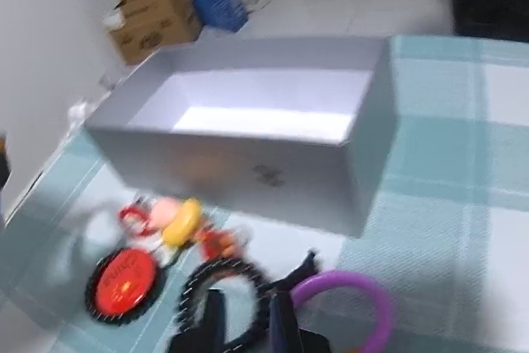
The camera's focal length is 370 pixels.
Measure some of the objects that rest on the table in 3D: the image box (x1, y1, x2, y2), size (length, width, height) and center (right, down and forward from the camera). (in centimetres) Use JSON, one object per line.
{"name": "yellow toy", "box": [161, 198, 202, 249], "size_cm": [2.9, 1.3, 2.0], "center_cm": [-4.3, 3.1, 20.5]}

